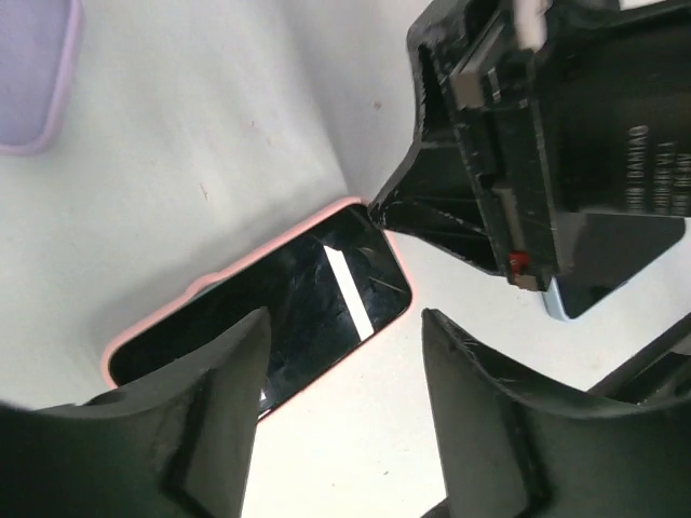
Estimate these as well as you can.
Q1. How far away does the pink phone case seen at 356,205 sit from the point where this was shot, in meters? Answer in JSON.
A1. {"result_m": 0.225}

Q2. Camera-to-black phone seen at 281,308 range, in meters? Answer in JSON.
A2. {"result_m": 0.213}

Q3. Tell me which of point 526,259 and point 262,109 sits nearer to the lens. Answer in JSON.
A3. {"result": "point 526,259"}

Q4. Which is more close to camera, point 381,495 or point 503,30? Answer in JSON.
A4. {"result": "point 503,30"}

Q5. need distance point 381,495 to the pink phone case seen at 356,205
(in meters) Answer in JSON.
A5. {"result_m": 0.178}

Q6. Please tell me the depth of point 153,62 as seen from the camera. (in meters) Answer in JSON.
A6. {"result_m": 0.190}

